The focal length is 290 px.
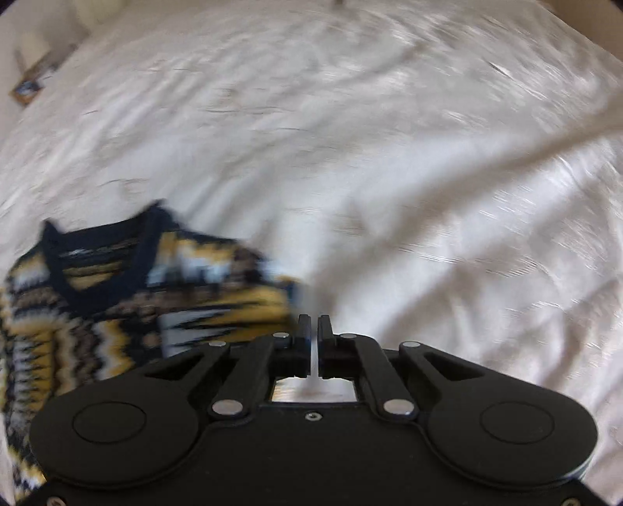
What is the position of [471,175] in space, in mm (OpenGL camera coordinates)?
(120, 63, -194)

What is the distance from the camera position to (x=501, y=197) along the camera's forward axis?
0.18 meters

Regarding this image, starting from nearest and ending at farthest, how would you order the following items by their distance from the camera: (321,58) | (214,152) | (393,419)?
1. (393,419)
2. (214,152)
3. (321,58)

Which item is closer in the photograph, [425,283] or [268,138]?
[425,283]

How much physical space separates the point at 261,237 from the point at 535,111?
0.33 metres

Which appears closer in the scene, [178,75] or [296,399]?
[296,399]

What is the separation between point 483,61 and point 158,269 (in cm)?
44.6

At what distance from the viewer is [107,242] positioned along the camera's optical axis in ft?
0.72

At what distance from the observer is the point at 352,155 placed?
225 millimetres

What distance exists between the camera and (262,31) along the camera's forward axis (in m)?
0.39

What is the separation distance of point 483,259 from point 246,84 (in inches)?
12.30

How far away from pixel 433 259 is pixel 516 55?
0.41m

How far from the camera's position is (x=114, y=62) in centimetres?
49.6

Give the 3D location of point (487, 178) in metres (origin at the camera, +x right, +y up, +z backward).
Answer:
(0.132, 0.060, -0.188)

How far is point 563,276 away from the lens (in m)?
0.14

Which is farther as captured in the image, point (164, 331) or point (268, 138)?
point (268, 138)

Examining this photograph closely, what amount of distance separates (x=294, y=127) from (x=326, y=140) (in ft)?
0.12

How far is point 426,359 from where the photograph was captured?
7.7cm

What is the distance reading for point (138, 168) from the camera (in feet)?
0.86

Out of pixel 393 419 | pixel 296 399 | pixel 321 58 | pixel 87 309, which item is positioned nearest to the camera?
pixel 393 419

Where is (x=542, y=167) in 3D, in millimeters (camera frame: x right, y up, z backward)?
(182, 72, -171)

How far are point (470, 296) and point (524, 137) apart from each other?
17.0 centimetres

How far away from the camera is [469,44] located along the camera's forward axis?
0.985ft
